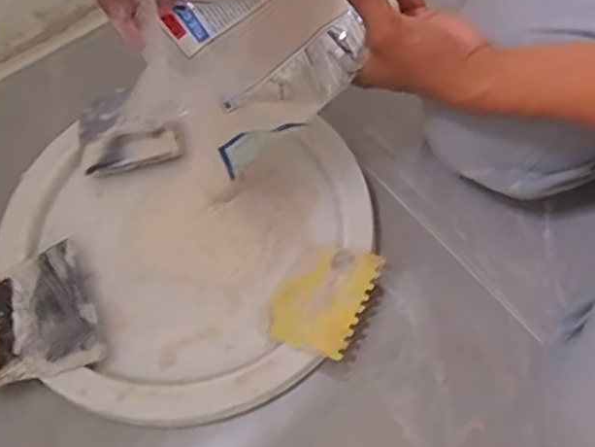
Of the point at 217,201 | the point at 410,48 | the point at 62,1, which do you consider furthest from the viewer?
the point at 62,1

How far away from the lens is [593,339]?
408 millimetres

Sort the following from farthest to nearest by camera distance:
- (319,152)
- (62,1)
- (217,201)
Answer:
(62,1)
(319,152)
(217,201)

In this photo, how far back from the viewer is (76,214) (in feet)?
1.978

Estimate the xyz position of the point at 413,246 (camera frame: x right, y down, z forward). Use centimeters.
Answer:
(9.5, 1.9, 56.4)

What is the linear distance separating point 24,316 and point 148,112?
0.215m

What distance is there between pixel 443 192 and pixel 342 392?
7.62 inches

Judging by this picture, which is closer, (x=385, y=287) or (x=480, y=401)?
(x=480, y=401)

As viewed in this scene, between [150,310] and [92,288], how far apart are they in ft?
0.163

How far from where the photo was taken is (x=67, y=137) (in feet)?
2.068

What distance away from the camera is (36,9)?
26.53 inches

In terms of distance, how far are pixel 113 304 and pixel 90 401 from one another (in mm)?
80

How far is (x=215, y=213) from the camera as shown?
1.791 feet

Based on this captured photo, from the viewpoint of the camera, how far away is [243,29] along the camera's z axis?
43.4cm

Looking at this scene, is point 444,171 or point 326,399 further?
point 444,171

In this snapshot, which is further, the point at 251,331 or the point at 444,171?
the point at 444,171

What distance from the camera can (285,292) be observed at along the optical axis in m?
0.537

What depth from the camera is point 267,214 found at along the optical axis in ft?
1.892

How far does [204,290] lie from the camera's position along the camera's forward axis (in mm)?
559

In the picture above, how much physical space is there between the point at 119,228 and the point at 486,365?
0.316m

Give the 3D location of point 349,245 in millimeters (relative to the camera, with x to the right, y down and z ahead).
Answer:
(42, 17, 545)

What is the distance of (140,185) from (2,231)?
0.386 feet

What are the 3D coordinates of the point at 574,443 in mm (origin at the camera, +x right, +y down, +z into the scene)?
(162, 129, 392)
